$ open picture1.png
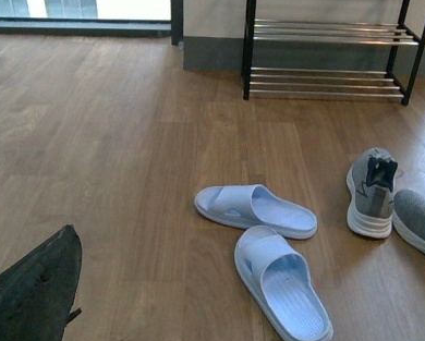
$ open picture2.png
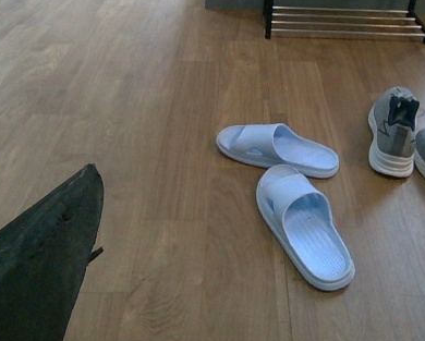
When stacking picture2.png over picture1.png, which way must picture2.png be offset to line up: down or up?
Down
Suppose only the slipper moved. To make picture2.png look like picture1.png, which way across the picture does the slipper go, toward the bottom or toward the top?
Toward the bottom
